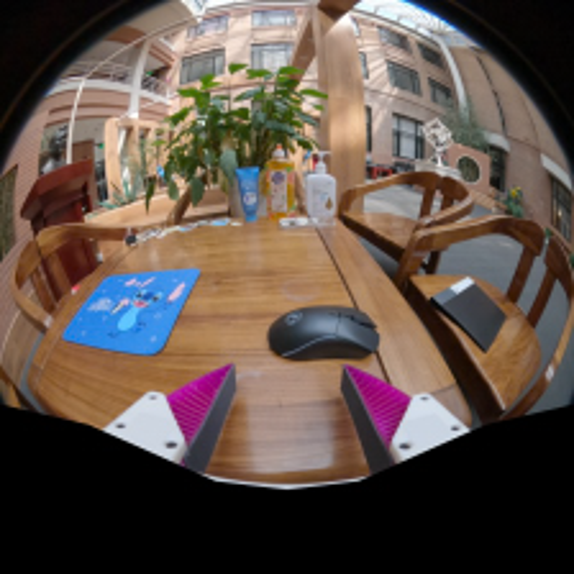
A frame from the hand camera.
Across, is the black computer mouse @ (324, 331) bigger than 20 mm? Yes
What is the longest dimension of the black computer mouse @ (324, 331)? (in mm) The longest side of the black computer mouse @ (324, 331) is approximately 116 mm.
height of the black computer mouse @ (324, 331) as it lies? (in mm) In this pose, the height of the black computer mouse @ (324, 331) is 36 mm.
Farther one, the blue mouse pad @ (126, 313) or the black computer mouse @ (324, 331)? Between the blue mouse pad @ (126, 313) and the black computer mouse @ (324, 331), the greater distance from the camera belongs to the blue mouse pad.
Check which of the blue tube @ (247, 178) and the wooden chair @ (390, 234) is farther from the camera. Comparing the blue tube @ (247, 178) with the wooden chair @ (390, 234), the object at greater depth is the wooden chair.
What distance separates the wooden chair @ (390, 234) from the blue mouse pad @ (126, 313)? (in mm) Straight-line distance, the wooden chair @ (390, 234) to the blue mouse pad @ (126, 313): 1065 mm.
